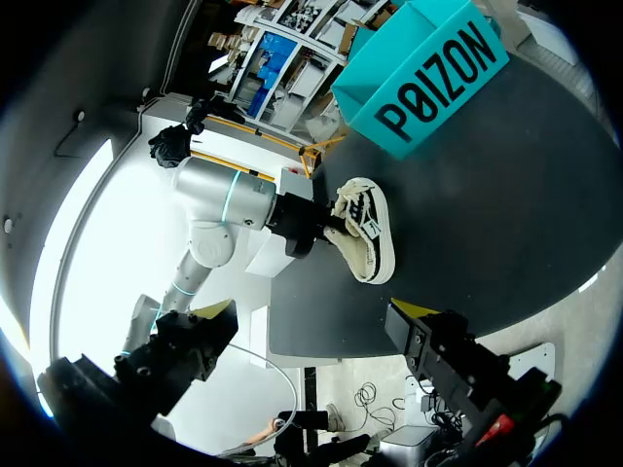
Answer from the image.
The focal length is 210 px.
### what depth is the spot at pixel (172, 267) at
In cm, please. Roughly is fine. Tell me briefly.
The depth is 142 cm.

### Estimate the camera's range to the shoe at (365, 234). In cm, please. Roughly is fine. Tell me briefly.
Estimated at 37 cm.

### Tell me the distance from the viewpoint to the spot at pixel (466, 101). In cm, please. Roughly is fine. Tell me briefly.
26 cm, roughly.

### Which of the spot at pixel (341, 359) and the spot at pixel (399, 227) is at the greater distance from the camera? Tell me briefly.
Looks like the spot at pixel (341, 359).

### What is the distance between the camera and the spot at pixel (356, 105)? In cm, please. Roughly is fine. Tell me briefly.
48 cm.

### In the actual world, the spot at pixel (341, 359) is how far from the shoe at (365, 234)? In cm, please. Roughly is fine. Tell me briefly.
That's roughly 144 cm.

